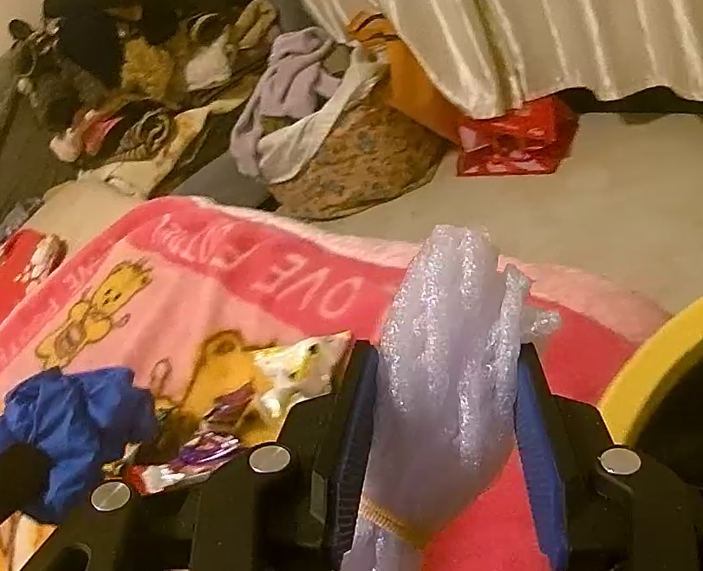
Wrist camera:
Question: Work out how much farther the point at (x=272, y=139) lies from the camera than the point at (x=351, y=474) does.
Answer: 142 cm

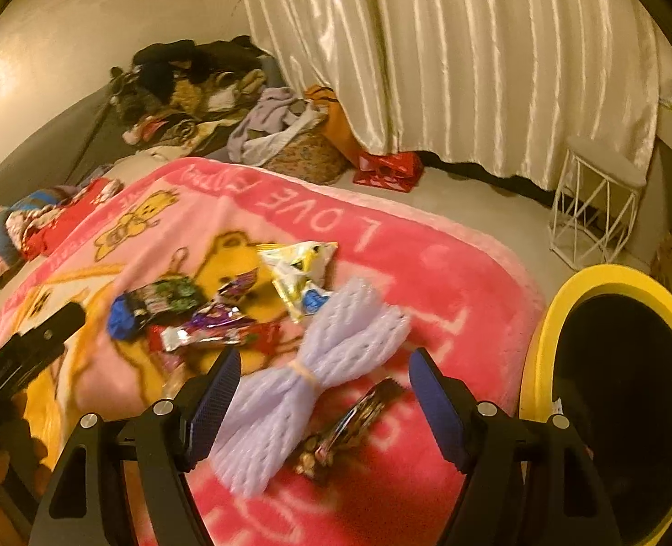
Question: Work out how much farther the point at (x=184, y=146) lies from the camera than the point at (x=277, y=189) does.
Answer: 94 cm

